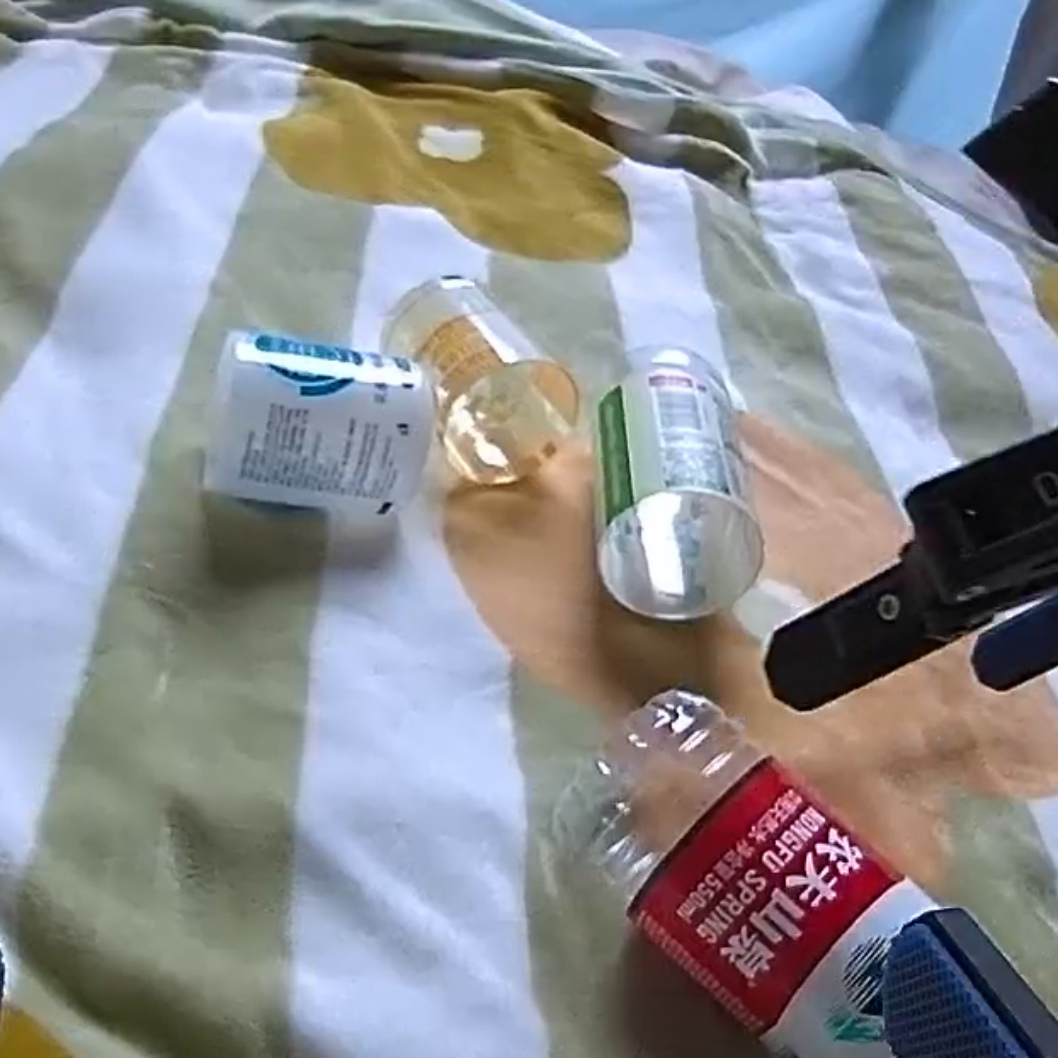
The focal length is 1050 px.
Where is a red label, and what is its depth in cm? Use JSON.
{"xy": [764, 881], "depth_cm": 25.4}
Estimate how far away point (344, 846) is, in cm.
28.8
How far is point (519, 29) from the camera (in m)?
0.745
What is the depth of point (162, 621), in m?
0.336
